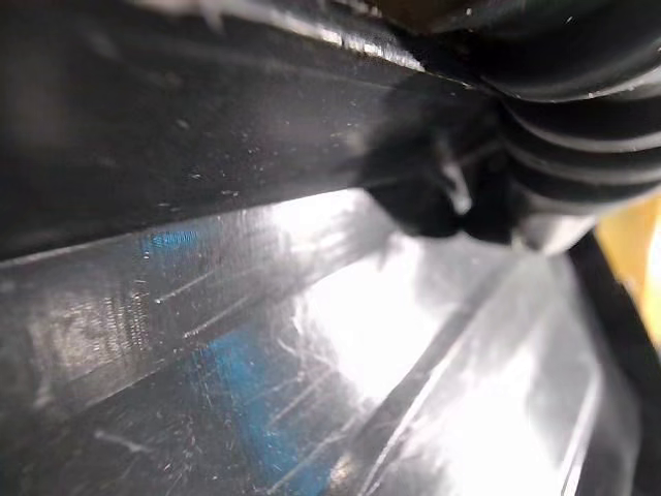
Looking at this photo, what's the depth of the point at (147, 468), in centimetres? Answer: around 5.7 cm
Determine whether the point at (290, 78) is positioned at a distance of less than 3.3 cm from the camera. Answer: no
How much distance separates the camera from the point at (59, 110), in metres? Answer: around 0.037 m
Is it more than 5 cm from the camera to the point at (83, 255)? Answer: yes
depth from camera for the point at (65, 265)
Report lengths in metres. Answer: around 0.060 m
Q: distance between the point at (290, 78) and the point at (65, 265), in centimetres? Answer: around 5.5 cm
